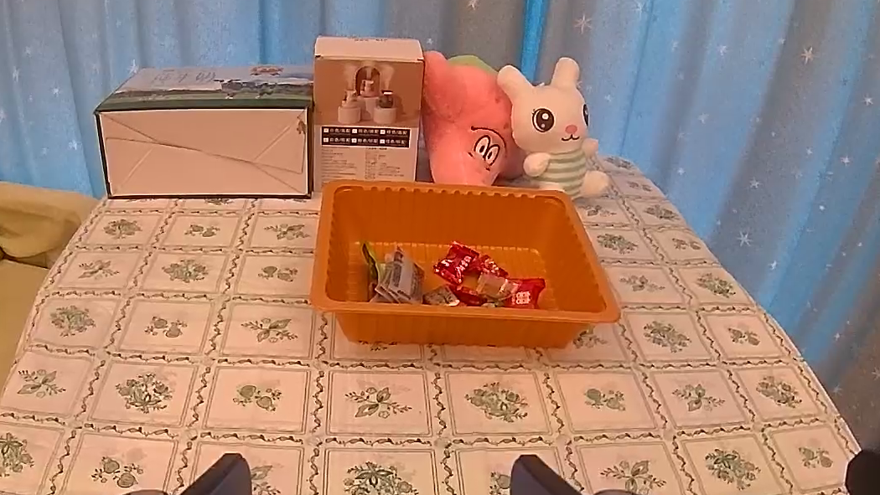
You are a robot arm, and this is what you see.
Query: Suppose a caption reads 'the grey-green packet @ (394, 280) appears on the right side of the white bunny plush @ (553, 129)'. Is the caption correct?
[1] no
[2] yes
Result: 1
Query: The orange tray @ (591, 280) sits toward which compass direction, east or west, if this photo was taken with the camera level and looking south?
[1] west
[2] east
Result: 1
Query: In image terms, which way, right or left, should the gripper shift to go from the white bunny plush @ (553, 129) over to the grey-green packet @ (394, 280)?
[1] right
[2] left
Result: 2
